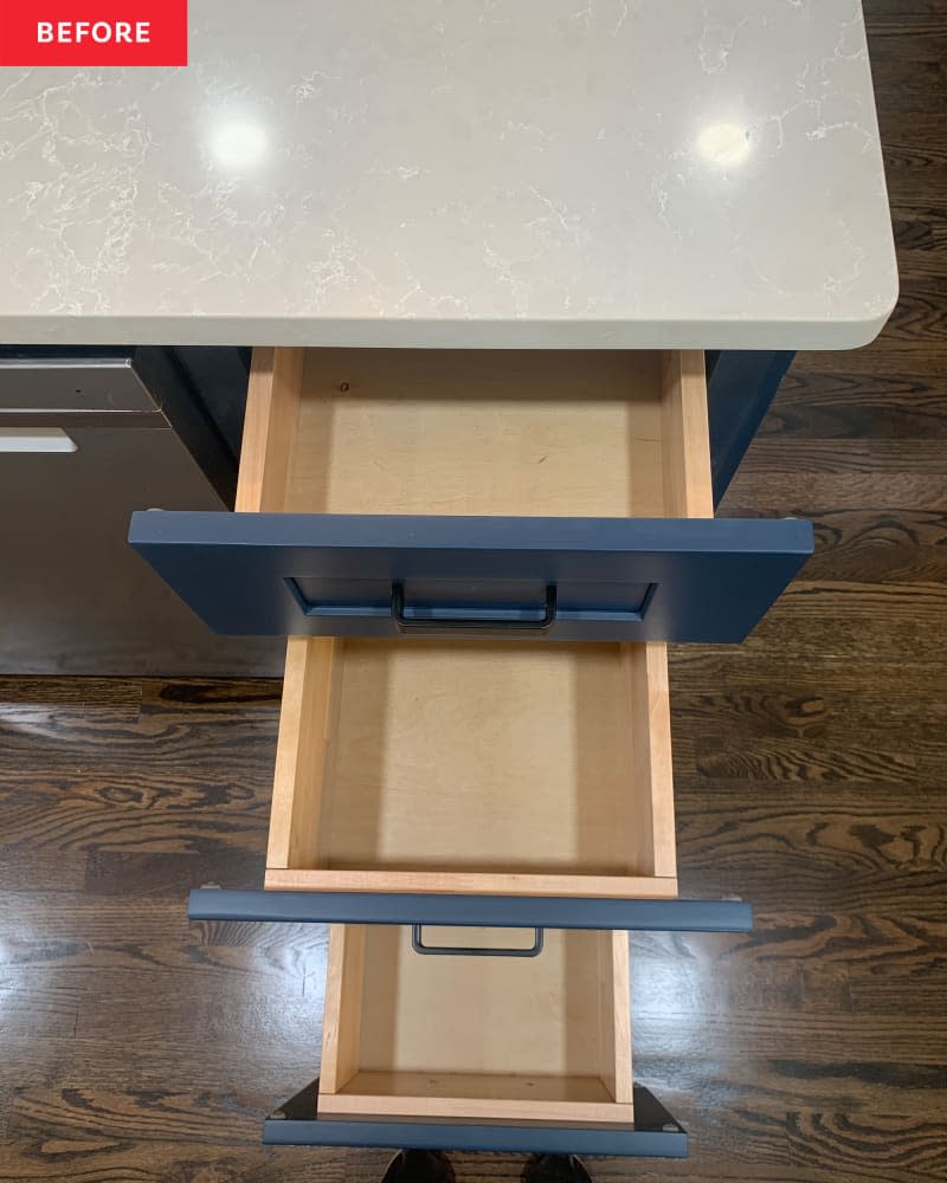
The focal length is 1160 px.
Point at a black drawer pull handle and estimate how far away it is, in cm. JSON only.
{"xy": [474, 621], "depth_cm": 80.3}
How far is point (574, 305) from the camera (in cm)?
68.9
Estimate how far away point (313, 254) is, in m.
0.699
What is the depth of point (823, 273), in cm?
69.5
